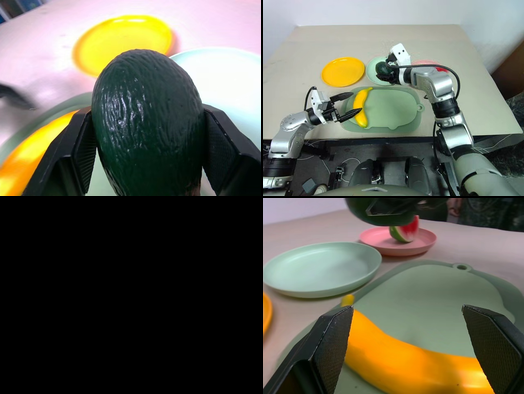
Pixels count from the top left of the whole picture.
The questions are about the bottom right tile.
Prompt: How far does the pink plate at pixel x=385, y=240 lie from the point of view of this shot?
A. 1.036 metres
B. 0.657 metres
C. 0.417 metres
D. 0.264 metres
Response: C

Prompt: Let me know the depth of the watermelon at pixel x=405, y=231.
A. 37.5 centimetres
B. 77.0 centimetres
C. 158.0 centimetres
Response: A

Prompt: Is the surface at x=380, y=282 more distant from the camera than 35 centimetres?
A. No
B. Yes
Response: A

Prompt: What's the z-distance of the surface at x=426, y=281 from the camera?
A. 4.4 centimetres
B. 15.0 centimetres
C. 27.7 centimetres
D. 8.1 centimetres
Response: C

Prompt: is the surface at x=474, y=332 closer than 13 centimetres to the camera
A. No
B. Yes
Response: B

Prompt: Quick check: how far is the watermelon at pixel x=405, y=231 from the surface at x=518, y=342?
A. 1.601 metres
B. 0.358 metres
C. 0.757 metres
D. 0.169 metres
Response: B

